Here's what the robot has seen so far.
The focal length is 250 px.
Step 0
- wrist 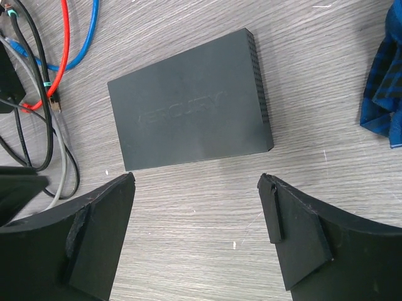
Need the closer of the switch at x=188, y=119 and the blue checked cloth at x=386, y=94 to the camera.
The blue checked cloth.
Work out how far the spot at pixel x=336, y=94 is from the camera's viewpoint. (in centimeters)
Roughly 18.9 cm.
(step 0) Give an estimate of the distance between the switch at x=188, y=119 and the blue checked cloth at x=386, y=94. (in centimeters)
Roughly 14.5 cm.
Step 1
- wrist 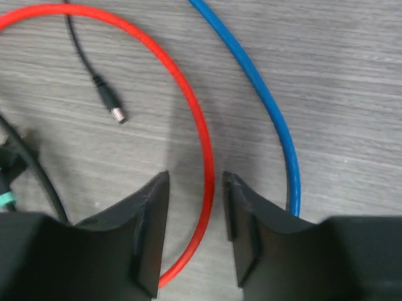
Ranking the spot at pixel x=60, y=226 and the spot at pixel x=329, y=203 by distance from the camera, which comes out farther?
The spot at pixel x=329, y=203.
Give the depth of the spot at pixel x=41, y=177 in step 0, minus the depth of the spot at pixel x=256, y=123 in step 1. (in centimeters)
16.5 cm.
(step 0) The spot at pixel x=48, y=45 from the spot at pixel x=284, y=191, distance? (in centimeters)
Roughly 37.5 cm.
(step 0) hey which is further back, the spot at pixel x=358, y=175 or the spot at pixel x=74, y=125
The spot at pixel x=74, y=125.
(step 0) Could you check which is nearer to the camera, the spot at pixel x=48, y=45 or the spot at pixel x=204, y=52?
The spot at pixel x=204, y=52.
